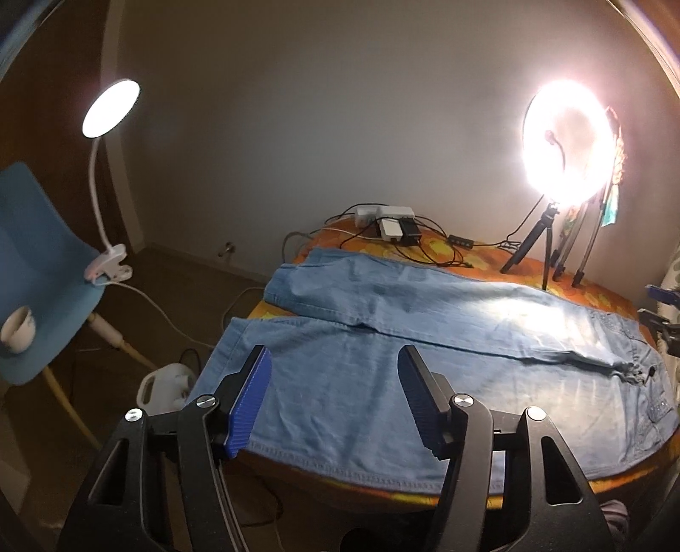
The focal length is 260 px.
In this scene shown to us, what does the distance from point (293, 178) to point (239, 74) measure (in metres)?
0.400

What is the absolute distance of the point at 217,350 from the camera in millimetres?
349

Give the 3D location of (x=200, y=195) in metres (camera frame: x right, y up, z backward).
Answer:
(-0.537, 0.342, -0.903)

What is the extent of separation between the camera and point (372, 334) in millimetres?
391

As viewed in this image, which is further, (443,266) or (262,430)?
(443,266)

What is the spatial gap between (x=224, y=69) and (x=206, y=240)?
2.340ft

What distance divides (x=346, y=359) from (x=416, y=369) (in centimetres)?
27.2

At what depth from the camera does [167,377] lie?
0.437 meters

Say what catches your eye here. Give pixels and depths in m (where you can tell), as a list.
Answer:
- clip lamp (111,106)
- orange flowered table (595,289)
- cup (17,329)
- blue chair (38,272)
- tripod (548,221): 0.425 m

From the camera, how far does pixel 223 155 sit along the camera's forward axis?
2.508 ft

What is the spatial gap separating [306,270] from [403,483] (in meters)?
0.375

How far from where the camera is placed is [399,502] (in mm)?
202

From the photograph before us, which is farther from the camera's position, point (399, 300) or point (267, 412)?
point (399, 300)

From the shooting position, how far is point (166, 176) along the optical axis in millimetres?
909

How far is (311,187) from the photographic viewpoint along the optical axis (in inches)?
29.12

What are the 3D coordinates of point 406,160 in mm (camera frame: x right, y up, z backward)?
(177, 306, -601)

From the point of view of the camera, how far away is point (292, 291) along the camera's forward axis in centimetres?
43.3

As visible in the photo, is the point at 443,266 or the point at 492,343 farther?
the point at 443,266
